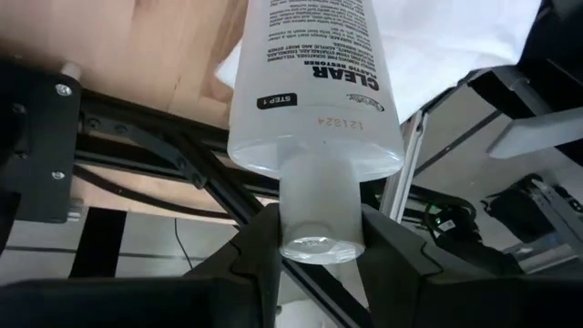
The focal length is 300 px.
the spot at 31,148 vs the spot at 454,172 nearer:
the spot at 31,148
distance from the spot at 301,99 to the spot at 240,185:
18.4 cm
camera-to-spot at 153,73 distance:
23.7 cm
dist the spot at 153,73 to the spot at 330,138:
20.0 cm
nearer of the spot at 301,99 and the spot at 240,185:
the spot at 301,99
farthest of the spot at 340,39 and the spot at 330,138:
the spot at 340,39
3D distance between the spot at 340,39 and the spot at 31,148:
26.0 cm
